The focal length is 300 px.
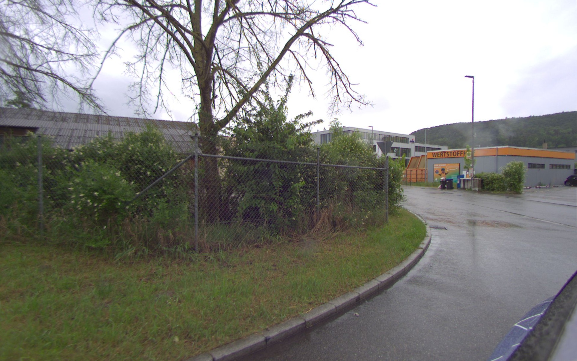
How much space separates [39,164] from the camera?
684 cm

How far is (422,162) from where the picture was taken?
53.2 metres

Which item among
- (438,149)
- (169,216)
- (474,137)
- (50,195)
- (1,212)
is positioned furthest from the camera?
(438,149)

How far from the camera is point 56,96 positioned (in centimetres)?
907

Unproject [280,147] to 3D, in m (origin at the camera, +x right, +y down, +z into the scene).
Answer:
(-0.08, -0.59, 6.12)

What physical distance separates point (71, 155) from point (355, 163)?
7485mm

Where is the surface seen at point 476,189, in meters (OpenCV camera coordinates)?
(17.38, 1.13, 26.98)

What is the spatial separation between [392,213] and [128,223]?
28.8ft

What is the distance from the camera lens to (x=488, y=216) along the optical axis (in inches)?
463

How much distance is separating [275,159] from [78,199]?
362 centimetres

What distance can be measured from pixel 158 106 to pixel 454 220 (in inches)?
410

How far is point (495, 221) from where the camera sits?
10.3m

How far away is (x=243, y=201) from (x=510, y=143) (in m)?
39.2

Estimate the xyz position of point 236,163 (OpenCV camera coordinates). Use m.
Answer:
(-1.11, -0.31, 6.88)

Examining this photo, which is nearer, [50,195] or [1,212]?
[1,212]

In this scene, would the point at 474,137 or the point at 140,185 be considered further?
the point at 474,137

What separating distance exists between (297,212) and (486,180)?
87.3 feet

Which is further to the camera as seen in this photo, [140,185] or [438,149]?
[438,149]

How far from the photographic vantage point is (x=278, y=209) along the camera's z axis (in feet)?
22.9

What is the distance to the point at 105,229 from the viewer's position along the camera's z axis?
5.27 meters

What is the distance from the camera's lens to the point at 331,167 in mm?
7952

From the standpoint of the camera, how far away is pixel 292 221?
6.55 m

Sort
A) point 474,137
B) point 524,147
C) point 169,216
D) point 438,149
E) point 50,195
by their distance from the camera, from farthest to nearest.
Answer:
point 438,149, point 524,147, point 474,137, point 50,195, point 169,216
